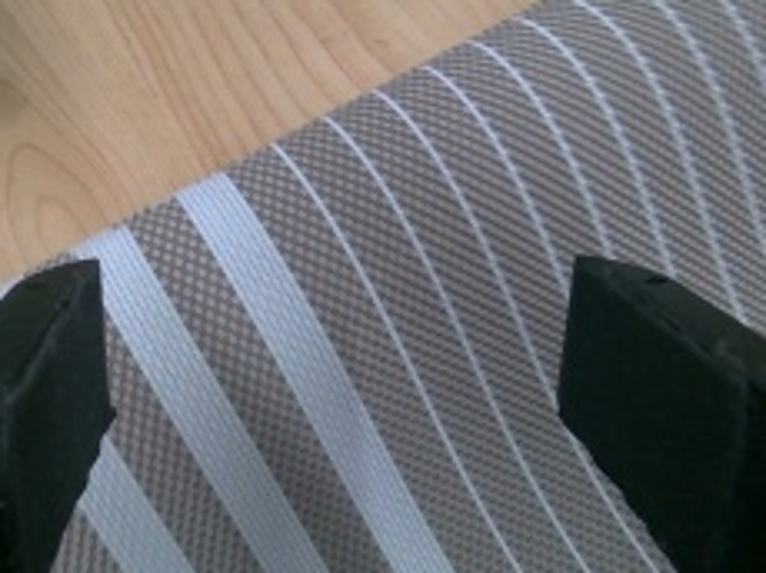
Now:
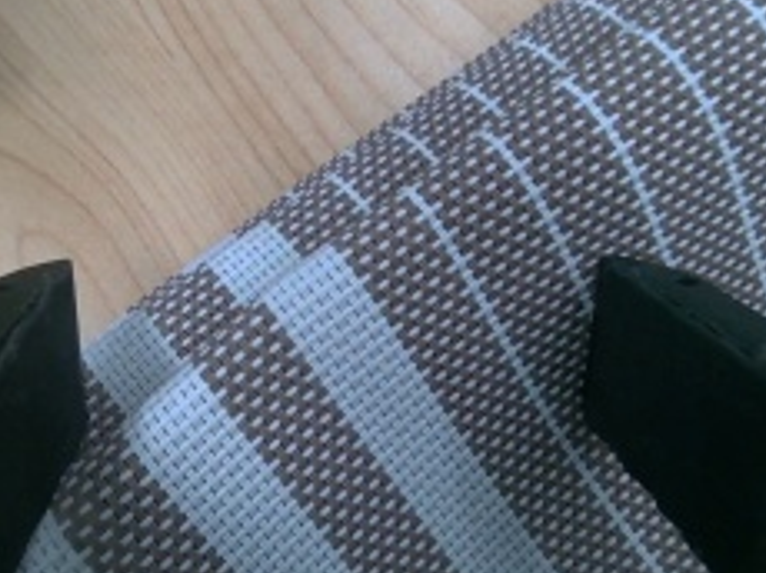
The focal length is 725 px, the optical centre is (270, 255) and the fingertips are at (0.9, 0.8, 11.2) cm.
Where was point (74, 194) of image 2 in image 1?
[78, 177]
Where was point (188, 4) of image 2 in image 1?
[170, 64]
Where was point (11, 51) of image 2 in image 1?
[48, 83]
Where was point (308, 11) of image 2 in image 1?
[249, 76]
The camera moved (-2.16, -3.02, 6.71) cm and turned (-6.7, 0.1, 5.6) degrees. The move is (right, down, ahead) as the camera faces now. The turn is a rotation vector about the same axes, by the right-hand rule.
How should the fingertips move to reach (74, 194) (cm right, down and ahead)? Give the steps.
Match in image 1: (78, 177)
Lens distortion: small
Without the rotation = (78, 177) rotated by (6.7, -0.1, -5.6) degrees = (62, 110)
Disparity in y = 110 - 194 = -84 px
Pixels from centre = 110 - 255 = -145 px
Depth = (focal length · move down - pixels from centre · move ahead) / disparity = (725 · (-3.02) - (-145) · 6.71) / (-84) = (-2189.5 - (-972.95)) / (-84) = -1216.55 / (-84) = 14.5 cm
Right of the camera = (x - centre x) · depth / focal length = (74 - 270) · 14.5 / 725 = -3.9 cm
Down from the camera = (y - centre y) · depth / focal length = (194 - 255) · 14.5 / 725 = -1.2 cm
Offset = (right, down, depth) - fingertips = (-3.9, -1.2, 14.5) - (0.9, 0.8, 11.2) = (-4.8, -2.0, 3.3) cm
Between the fingers? no
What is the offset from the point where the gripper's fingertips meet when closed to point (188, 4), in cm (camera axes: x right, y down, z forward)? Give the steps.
Match in image 1: (170, 64)
Lens distortion: small
Without the rotation = (170, 64) rotated by (6.7, -0.1, -5.6) degrees = (142, -19)
Disparity in x = 142 - 188 = -46 px
Pixels from centre = 142 - 270 = -128 px
Depth = (focal length · move right - pixels from centre · move ahead) / disparity = (725 · (-2.16) - (-128) · 6.71) / (-46) = (-1566 - (-858.88)) / (-46) = -707.12 / (-46) = 15.4 cm
Right of the camera = (x - centre x) · depth / focal length = (188 - 270) · 15.4 / 725 = -1.7 cm
Down from the camera = (y - centre y) · depth / focal length = (4 - 255) · 15.4 / 725 = -5.3 cm
Offset = (right, down, depth) - fingertips = (-1.7, -5.3, 15.4) - (0.9, 0.8, 11.2) = (-2.6, -6.1, 4.2) cm
Between the fingers? no
